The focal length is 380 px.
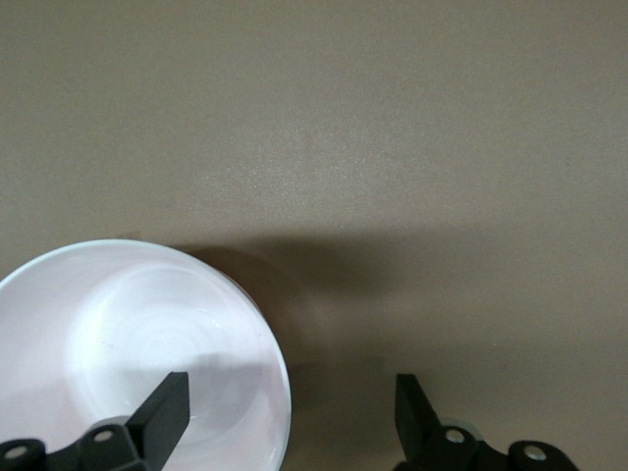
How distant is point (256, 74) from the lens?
171 mm

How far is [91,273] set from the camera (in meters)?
0.160

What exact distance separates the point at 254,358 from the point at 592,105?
7.61 inches

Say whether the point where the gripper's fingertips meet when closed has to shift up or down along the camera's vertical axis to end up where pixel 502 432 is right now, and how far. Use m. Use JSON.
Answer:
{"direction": "down", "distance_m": 0.030}

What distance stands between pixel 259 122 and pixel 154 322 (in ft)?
0.341

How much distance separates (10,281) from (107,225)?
0.161 ft

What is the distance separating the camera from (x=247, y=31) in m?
0.170

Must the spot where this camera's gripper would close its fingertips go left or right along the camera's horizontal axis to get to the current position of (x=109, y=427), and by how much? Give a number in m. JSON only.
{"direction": "left", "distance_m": 0.049}

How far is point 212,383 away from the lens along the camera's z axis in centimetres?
17.7

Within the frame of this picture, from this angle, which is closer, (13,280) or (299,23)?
(13,280)

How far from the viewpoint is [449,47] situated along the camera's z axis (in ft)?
0.559

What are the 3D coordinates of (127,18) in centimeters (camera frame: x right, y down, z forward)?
(-8.5, -9.9, 16.9)

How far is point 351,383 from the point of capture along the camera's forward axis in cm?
17.9

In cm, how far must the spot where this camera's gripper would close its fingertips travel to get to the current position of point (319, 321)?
3.0

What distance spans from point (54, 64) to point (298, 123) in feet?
0.371

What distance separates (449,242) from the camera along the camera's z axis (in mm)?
175

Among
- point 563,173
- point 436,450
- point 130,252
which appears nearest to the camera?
point 436,450

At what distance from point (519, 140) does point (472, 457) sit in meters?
0.137

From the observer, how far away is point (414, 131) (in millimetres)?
172

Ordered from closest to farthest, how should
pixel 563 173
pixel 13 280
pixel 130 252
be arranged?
pixel 13 280
pixel 130 252
pixel 563 173

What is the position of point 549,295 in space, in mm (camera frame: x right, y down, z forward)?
(109, 26, 177)

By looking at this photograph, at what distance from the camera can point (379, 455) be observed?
0.593 feet

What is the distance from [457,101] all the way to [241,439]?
0.592ft

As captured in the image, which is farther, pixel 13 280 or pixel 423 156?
pixel 423 156

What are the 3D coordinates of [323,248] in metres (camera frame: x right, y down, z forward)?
(0.003, 0.004, 0.175)

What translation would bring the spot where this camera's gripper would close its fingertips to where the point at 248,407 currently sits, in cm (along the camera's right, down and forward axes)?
(-2.2, 1.6, 1.3)

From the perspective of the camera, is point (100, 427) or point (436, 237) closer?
point (100, 427)
